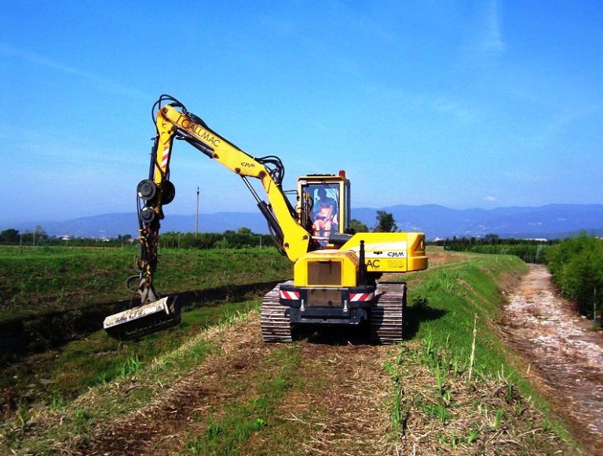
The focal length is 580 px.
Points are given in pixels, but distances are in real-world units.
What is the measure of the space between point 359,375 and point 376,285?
163 inches

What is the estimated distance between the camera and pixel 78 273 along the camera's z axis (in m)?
23.8

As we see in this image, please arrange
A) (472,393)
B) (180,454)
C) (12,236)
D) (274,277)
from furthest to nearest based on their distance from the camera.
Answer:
(12,236) > (274,277) > (472,393) > (180,454)

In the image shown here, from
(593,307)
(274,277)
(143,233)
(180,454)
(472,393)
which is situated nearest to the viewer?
(180,454)

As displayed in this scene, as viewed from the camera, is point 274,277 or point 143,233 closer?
point 143,233

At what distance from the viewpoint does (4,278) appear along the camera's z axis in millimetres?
20609

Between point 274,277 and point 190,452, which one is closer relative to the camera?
point 190,452

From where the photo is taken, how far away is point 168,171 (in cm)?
1130

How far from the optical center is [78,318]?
1820cm

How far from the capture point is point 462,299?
18.3 meters

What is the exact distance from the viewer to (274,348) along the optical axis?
10.6 m

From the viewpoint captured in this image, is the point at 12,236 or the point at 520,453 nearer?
the point at 520,453

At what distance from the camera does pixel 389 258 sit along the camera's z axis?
11141mm

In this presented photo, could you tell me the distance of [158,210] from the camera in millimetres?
10992

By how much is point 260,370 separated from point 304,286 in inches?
76.3

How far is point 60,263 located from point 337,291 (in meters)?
17.3

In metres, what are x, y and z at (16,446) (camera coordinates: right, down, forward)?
(-3.01, 2.31, 6.17)

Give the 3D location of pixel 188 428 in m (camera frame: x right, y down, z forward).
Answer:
(-1.26, 2.24, 6.54)

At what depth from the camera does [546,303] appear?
1019 inches

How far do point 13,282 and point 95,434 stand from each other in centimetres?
1622

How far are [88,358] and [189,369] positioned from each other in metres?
6.29

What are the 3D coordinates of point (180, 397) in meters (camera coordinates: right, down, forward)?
(-1.57, 2.21, 7.61)

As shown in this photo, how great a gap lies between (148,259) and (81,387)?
11.3 feet
